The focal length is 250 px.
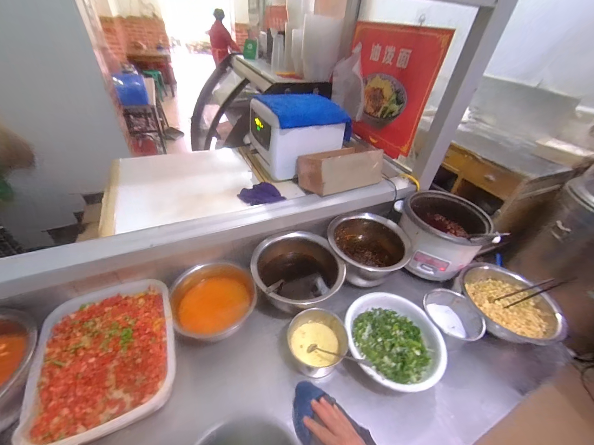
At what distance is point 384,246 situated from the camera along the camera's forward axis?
89.3 cm

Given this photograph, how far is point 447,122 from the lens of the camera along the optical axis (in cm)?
77.5

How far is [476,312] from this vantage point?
73.4 cm

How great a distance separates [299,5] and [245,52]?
549mm

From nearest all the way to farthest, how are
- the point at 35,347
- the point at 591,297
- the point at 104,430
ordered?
the point at 104,430
the point at 35,347
the point at 591,297

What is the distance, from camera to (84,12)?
1.838m

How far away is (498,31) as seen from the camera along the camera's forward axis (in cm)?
63.6

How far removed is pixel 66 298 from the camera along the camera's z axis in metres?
0.638

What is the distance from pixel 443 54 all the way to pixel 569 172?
143.6 cm

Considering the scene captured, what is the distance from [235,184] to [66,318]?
0.596 metres

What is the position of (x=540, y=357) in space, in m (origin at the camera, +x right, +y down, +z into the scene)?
(0.722, 0.401, 0.748)

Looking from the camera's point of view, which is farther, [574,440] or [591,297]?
[591,297]

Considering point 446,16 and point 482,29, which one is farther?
point 446,16

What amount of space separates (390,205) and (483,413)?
0.617 meters

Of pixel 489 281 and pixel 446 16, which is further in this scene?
pixel 489 281

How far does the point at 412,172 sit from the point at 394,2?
1.963 ft

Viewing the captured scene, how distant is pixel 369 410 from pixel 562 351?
645 millimetres

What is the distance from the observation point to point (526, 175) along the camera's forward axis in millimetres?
1388

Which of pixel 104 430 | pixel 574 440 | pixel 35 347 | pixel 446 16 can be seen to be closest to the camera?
pixel 104 430

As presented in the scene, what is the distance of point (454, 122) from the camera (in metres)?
0.771

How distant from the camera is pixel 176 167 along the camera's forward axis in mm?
972

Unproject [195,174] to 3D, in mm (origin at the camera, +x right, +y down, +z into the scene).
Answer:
(-388, -181, 959)

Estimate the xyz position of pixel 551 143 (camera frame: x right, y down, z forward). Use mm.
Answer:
(1859, -576, 1841)
